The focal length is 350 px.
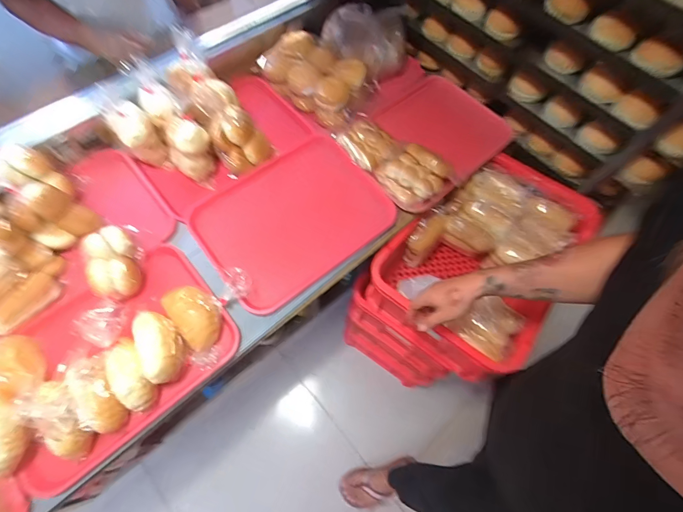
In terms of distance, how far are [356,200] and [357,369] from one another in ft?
2.746

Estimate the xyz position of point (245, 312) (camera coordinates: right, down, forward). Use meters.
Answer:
(-0.201, 0.118, 0.727)

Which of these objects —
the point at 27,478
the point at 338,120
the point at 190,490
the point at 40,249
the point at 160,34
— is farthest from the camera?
the point at 190,490

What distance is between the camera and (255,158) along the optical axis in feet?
2.721

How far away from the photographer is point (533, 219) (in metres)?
0.907

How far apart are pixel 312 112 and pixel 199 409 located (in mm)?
1110

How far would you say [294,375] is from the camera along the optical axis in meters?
1.398

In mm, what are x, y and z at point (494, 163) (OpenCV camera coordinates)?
(401, -244, 928)

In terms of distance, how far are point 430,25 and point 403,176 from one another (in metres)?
0.500

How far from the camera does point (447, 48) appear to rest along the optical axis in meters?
0.992

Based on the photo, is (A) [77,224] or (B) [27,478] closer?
(B) [27,478]

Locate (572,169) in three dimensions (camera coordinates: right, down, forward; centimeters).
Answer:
(61.2, -23.1, 94.2)

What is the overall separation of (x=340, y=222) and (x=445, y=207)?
29.1cm

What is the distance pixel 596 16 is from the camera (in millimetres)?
699

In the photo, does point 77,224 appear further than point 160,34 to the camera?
No

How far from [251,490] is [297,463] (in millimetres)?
178

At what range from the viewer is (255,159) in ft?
2.725

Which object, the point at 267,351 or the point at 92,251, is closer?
the point at 92,251

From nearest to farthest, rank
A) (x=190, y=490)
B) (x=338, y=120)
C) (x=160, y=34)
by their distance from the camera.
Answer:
1. (x=338, y=120)
2. (x=160, y=34)
3. (x=190, y=490)

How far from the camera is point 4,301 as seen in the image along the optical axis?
24.50 inches

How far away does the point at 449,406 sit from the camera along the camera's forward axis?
1.382 meters

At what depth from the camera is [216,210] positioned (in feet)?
2.719

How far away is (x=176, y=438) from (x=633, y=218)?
1.572m
